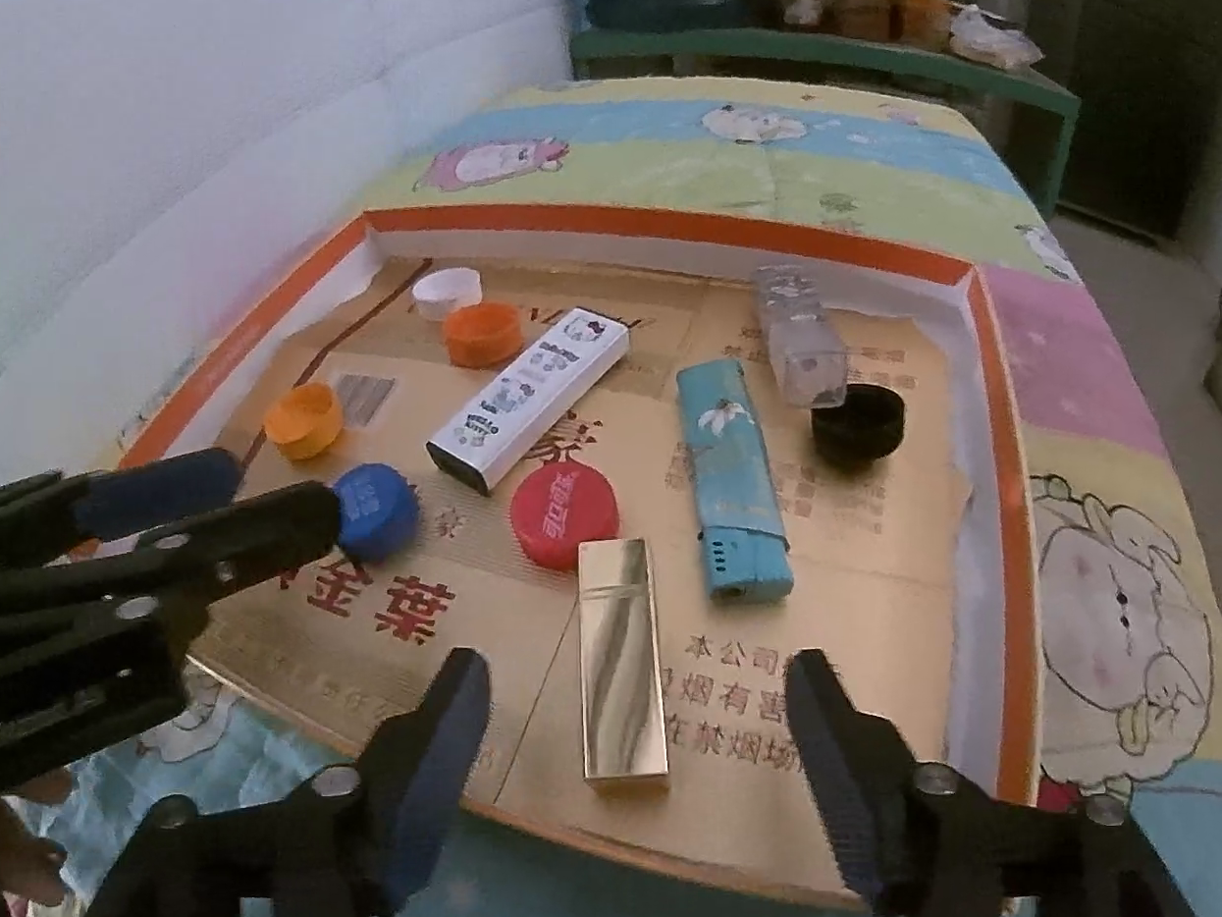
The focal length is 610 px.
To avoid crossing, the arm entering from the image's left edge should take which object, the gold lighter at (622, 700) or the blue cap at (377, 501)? the blue cap
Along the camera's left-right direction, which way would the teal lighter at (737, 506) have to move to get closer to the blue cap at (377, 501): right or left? left
